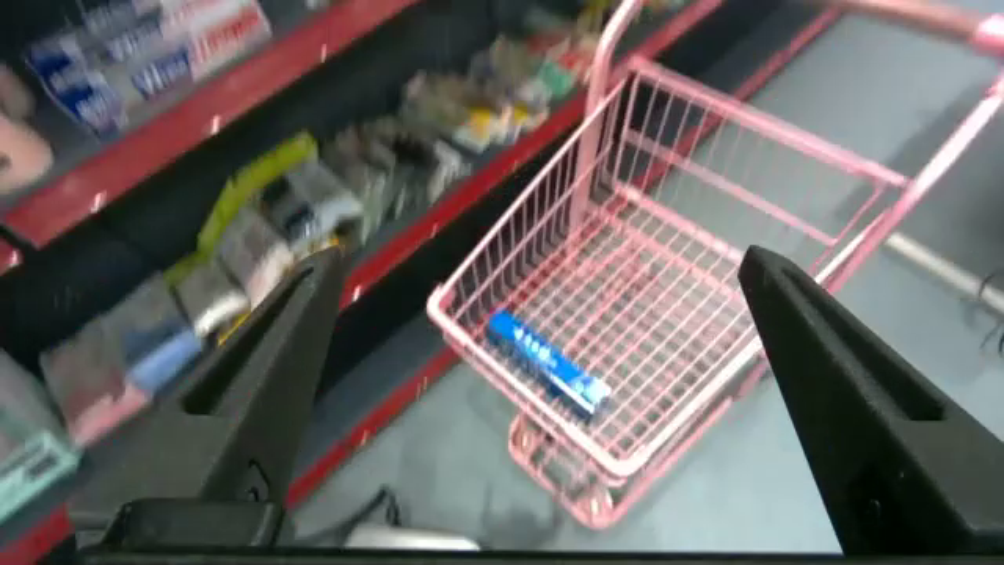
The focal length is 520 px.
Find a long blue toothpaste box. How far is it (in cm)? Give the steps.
Pixel: (581, 386)
Opposite edges: (489, 320), (601, 404)
Size in pixels = √((601 − 489)² + (404 − 320)²) = 140 px
Physical size ≈ 19.8 cm
Distance = focal length × physical size ÷ size in pixels = 520 × 19.8 ÷ 140 = 73.5 cm
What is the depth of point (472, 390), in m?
1.35
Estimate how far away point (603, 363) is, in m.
1.31
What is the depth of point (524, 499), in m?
1.23
